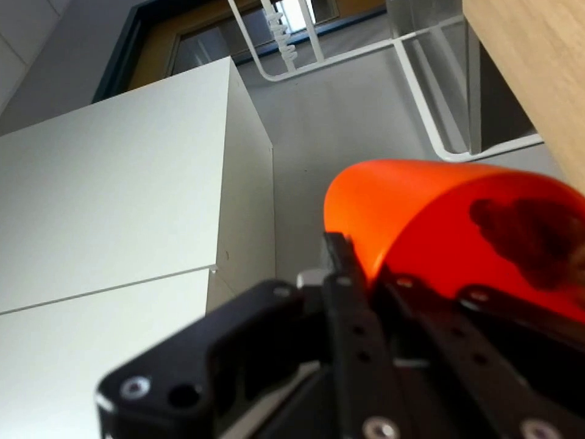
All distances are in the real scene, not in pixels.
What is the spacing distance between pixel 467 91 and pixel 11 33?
168.7 cm

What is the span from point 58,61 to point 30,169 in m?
0.980

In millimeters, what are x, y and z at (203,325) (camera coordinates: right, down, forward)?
(-21, 25, 104)

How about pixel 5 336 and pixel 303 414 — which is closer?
pixel 303 414

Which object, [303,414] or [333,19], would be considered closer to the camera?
[303,414]

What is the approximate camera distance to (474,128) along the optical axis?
1013 mm

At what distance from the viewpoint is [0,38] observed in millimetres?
1605

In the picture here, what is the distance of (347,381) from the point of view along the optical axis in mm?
81

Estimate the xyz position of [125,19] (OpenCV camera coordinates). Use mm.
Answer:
(-818, -979, 2132)

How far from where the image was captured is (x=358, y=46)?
5.506ft

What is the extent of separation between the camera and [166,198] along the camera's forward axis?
0.898 meters

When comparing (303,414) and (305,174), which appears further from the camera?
(305,174)

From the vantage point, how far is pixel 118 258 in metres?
0.821

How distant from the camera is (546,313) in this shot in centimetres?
11.7

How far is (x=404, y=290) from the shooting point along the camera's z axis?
125mm

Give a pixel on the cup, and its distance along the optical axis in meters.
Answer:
[383, 194], 0.169 meters

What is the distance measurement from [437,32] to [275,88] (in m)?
0.749

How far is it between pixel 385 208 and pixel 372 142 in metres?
1.192
